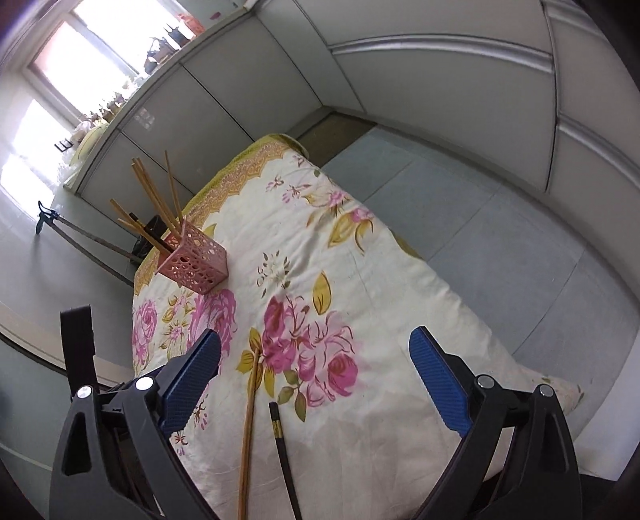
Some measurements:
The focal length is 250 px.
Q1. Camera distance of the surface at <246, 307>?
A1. Depth: 0.323m.

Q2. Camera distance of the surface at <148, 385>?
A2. Depth: 0.063m.

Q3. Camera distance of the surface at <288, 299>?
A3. Depth: 0.290m.

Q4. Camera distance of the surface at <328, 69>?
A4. Depth: 0.741m.

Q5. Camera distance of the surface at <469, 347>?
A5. Depth: 0.161m.

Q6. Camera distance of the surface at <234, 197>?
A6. Depth: 0.503m.

